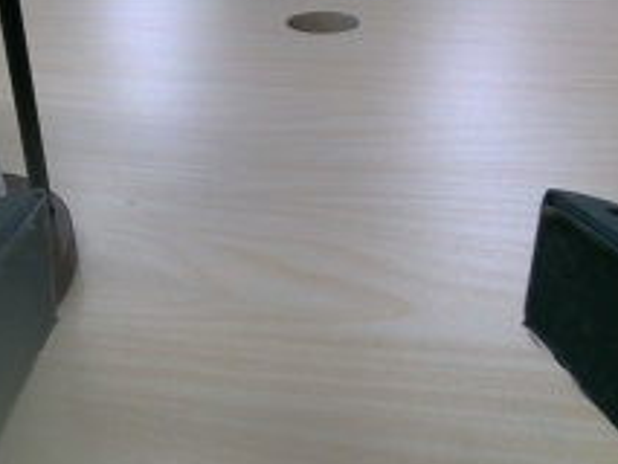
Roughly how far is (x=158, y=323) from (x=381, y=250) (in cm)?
7.9

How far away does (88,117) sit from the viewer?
30.0cm

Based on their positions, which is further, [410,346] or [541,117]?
[541,117]

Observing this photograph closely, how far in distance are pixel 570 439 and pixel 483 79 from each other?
0.23 metres

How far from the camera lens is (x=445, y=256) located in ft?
0.72

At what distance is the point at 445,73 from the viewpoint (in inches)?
13.83

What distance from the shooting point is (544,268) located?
0.328ft

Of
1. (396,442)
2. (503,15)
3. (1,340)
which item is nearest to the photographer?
(1,340)

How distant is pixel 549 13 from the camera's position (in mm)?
444

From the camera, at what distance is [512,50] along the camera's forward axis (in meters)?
0.38

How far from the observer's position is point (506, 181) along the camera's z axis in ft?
0.85

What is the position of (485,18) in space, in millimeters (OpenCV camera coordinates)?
(118, -144, 432)

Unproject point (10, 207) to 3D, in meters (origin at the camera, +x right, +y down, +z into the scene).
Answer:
(-0.043, -0.003, 0.087)

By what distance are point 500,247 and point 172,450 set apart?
130 mm

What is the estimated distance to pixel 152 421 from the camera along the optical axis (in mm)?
160

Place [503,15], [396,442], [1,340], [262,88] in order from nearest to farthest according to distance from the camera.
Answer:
[1,340], [396,442], [262,88], [503,15]

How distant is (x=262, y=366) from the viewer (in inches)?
6.96

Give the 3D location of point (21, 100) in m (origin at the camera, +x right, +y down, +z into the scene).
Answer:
(-0.090, -0.041, 0.187)

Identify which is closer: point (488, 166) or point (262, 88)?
point (488, 166)

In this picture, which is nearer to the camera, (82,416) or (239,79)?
(82,416)

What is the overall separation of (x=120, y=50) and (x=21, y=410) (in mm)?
272

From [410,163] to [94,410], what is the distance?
0.16 metres

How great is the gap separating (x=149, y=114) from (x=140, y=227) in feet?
0.32
